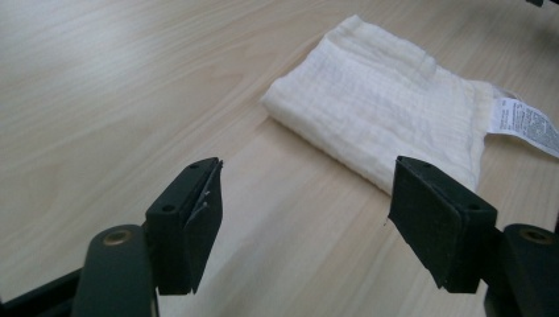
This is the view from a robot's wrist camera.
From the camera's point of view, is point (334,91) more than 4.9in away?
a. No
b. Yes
b.

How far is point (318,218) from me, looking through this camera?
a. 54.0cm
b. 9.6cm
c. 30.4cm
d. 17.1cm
d.

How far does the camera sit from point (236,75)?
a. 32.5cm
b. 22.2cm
b.

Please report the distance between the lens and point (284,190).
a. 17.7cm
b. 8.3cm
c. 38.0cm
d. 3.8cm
a.

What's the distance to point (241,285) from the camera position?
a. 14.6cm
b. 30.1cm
a.

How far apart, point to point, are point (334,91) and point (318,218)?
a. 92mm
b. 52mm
a.

